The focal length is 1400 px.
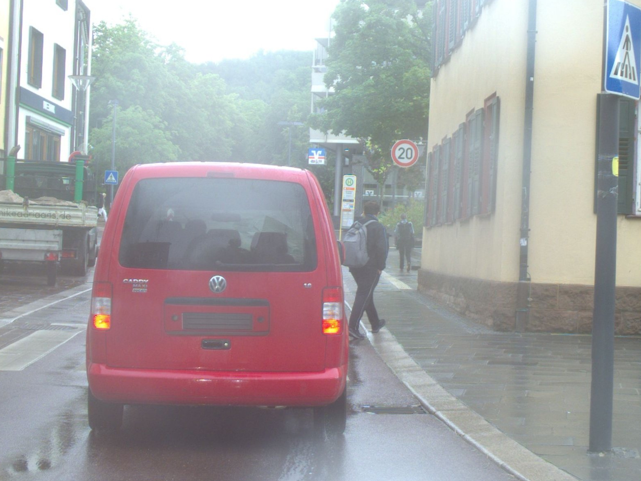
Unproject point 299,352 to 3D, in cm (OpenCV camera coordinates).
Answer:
(-13, 68, 861)

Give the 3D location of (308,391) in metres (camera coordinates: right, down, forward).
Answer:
(-0.07, 0.91, 8.52)

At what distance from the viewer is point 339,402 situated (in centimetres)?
859

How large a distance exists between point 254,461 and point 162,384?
28.4 inches

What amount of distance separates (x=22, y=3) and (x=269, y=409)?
35258 mm

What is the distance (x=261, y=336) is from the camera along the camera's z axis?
8.57 metres

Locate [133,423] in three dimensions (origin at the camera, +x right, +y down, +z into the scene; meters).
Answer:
(-1.13, 1.10, 8.49)

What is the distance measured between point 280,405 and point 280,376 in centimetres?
19

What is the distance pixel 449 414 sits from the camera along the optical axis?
10579 millimetres

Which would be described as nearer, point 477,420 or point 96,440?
point 96,440

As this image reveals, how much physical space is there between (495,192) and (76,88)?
31.1 m

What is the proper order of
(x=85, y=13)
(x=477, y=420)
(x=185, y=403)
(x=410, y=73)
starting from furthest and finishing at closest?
(x=85, y=13) > (x=410, y=73) > (x=477, y=420) > (x=185, y=403)

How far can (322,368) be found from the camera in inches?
340

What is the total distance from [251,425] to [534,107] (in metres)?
10.4

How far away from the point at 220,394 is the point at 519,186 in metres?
10.2

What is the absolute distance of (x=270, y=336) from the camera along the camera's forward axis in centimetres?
857

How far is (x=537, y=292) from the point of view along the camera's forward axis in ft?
58.8

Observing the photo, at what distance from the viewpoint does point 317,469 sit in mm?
8489

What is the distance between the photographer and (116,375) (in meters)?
8.55

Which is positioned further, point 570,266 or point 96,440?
point 570,266

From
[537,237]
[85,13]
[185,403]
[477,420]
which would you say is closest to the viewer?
[185,403]

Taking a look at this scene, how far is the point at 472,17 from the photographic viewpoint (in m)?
24.6

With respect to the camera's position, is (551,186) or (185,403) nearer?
(185,403)
